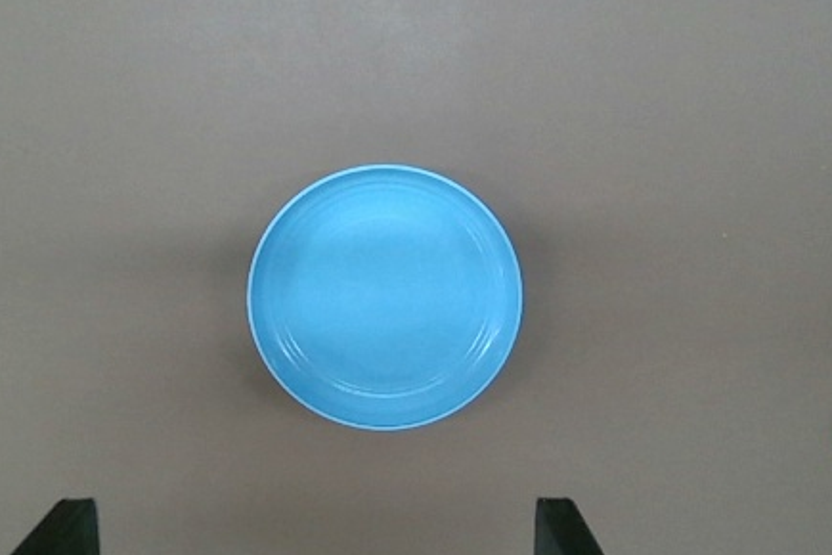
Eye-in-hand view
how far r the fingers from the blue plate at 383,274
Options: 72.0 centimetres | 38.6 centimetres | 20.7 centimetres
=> 38.6 centimetres
